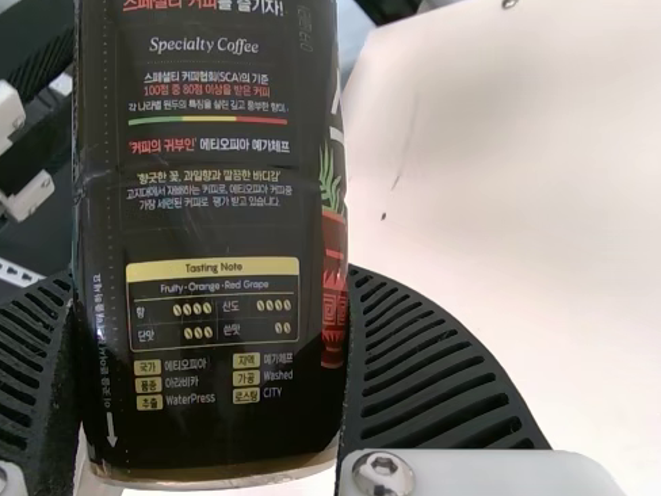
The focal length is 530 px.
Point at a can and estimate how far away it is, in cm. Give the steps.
Position in the image: (209, 244)
Endpoints: (76, 223), (346, 223)
Size in pixels = 346 - 76 = 270 px
Real size ≈ 5.2 cm
Depth = focal length × real size / size in pixels = 530 × 5.2 / 270 = 10.2 cm
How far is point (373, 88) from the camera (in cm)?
53.4
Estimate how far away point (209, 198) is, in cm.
9.5
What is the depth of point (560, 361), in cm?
30.2
